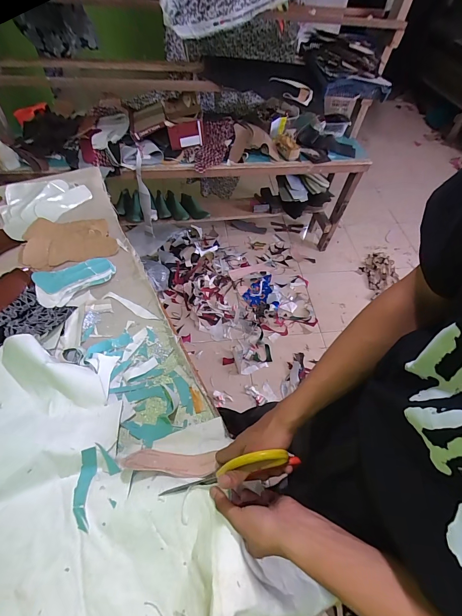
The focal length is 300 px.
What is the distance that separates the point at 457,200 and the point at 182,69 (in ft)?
4.004

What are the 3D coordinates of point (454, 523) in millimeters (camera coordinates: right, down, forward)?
(173, 166, 232)

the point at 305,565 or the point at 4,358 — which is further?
the point at 4,358

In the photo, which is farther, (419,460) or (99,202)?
(99,202)

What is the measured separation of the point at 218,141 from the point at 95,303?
3.004 feet

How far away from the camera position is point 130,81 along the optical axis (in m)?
1.144

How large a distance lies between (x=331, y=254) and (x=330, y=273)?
0.176m

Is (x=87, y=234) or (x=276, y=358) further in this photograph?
(x=276, y=358)

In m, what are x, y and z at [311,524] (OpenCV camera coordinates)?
(0.093, 0.251, 0.348)

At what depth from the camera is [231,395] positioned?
1377 millimetres

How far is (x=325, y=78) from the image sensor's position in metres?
1.132

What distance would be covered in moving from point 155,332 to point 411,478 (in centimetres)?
52.7

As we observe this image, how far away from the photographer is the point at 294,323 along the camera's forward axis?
63.79 inches

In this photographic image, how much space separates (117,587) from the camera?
43.5 cm

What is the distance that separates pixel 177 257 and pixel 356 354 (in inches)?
59.36

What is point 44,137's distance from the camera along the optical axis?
1106 millimetres

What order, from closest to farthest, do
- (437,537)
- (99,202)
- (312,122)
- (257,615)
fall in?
(437,537), (257,615), (99,202), (312,122)

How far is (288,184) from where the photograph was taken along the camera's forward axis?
5.288ft

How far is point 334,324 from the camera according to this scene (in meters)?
1.629

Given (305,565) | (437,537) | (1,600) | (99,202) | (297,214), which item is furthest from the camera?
(297,214)

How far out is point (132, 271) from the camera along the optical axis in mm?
764

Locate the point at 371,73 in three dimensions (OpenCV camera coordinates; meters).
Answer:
(0.559, -0.934, 1.196)

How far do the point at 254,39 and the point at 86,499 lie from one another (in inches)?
58.18
